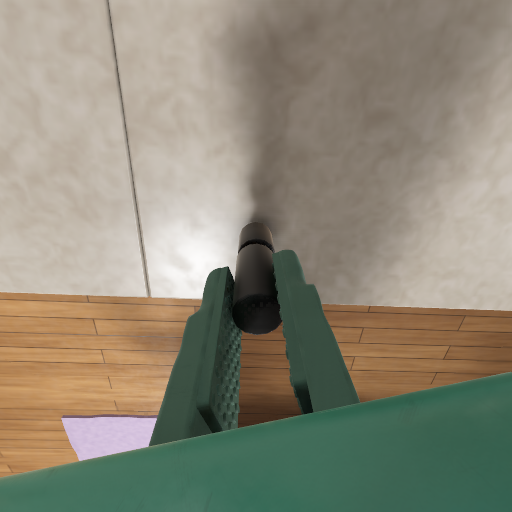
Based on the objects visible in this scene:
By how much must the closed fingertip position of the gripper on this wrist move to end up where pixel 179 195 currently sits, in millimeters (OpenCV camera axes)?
(-46, -40, 20)

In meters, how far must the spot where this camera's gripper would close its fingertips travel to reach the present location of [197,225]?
0.052

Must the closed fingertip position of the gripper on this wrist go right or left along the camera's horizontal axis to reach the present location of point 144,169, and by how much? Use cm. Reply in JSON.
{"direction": "left", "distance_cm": 6.4}

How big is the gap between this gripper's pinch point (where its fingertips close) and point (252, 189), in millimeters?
48

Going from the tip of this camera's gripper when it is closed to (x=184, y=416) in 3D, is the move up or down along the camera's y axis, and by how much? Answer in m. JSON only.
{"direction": "down", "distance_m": 0.033}

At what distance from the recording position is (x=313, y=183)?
0.538 ft

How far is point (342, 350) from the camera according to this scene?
51.89 inches

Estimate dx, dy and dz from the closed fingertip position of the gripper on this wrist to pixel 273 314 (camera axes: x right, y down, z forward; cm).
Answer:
(0.7, 1.9, -3.8)

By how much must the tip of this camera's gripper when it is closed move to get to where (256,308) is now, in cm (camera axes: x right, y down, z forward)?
(0.0, 1.6, -4.0)

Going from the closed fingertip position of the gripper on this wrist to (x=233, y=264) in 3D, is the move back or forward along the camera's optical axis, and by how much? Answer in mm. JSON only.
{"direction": "forward", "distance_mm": 42}

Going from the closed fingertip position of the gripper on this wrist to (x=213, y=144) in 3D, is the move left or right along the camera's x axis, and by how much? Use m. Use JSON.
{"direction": "left", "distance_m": 0.024}

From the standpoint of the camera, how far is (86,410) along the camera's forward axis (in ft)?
4.863

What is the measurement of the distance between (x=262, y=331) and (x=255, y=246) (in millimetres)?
46

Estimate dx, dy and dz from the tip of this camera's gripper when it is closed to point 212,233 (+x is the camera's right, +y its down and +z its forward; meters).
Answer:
(-0.028, -0.018, 0.031)

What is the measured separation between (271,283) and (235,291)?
1.5 cm

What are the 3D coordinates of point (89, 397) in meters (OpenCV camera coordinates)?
(-0.866, 0.736, 1.436)

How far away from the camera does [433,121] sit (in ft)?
0.493

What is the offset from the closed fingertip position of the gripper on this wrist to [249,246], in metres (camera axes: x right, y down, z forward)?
(-0.003, -0.009, -0.004)

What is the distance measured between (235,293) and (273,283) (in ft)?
0.053

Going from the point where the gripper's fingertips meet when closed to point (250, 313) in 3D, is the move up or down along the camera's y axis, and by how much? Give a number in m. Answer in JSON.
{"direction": "down", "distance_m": 0.018}
